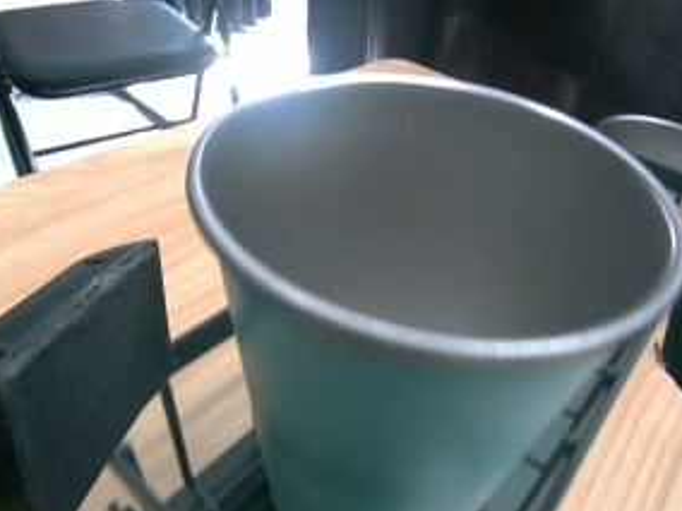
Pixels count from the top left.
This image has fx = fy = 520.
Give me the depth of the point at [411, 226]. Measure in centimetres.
14.3 cm.
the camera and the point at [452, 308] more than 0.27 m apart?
No.
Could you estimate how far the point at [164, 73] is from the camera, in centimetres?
98.4 cm.
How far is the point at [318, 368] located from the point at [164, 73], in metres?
1.033 m.
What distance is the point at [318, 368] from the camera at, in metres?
0.072 m.
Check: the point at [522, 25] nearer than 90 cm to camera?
No.
